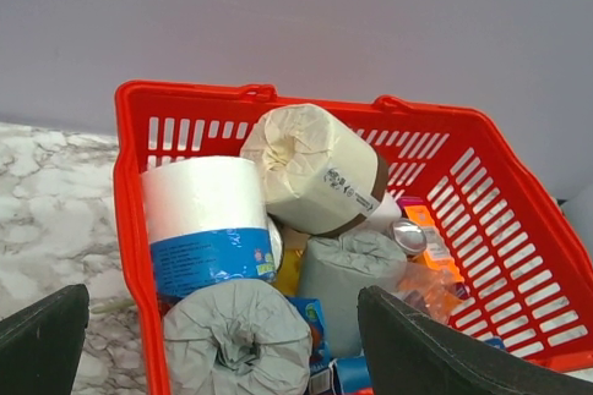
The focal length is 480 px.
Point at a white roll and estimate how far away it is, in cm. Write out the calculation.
Location: (207, 230)
Edges: (196, 158), (216, 282)
Size in pixels = sqrt((216 - 196)^2 + (282 - 158)^2) = 126 px
Physical size: about 10.3 cm
Depth = focal length * physical size / size in pixels = 480 * 10.3 / 126 = 39.2 cm
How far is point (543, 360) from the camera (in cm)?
40.2
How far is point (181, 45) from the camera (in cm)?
61.8
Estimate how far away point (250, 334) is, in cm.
34.2
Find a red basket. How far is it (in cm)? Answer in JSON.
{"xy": [537, 289], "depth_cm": 50.6}
